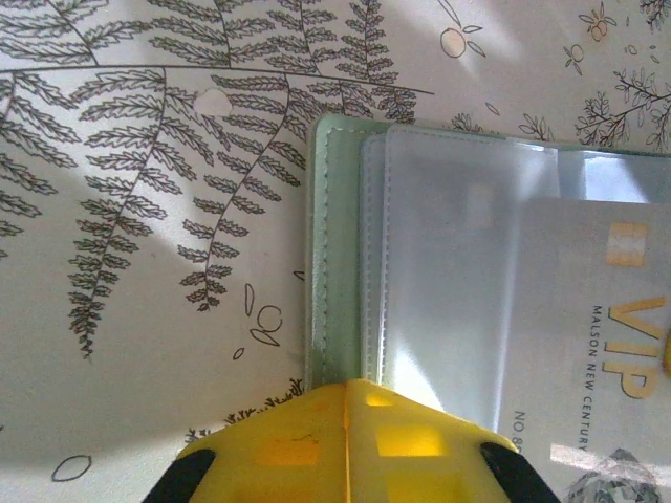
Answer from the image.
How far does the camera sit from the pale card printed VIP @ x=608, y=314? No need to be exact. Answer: ~0.10 m
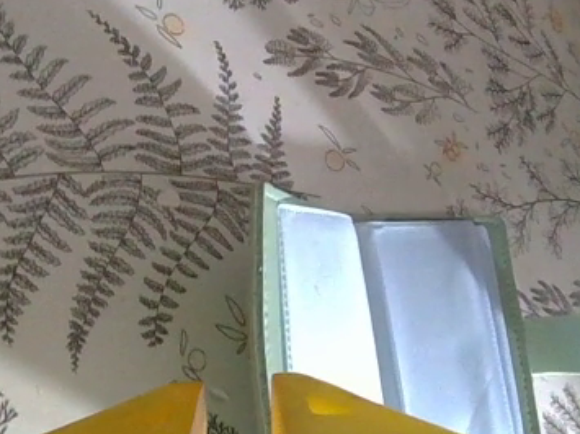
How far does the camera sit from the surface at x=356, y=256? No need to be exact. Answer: ~0.21 m
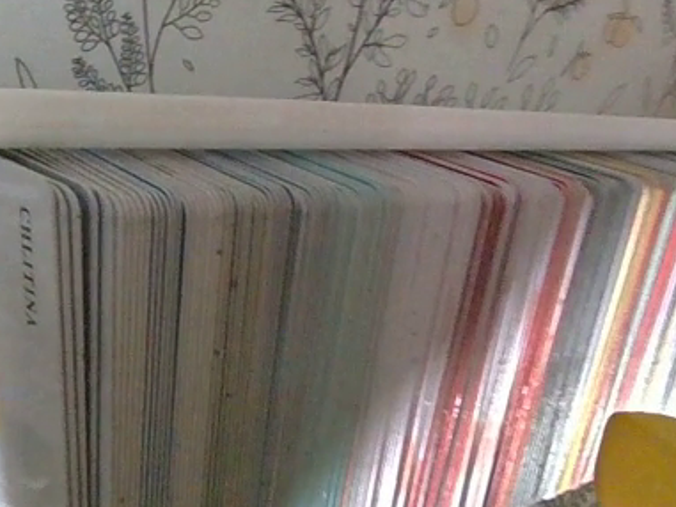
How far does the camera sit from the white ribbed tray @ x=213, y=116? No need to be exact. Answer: ~0.10 m
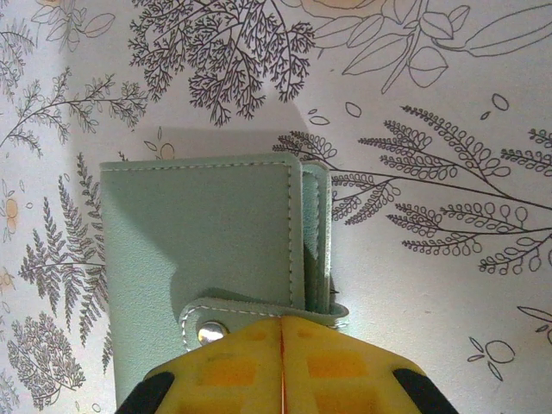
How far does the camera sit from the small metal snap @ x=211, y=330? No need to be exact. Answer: ~0.10 m
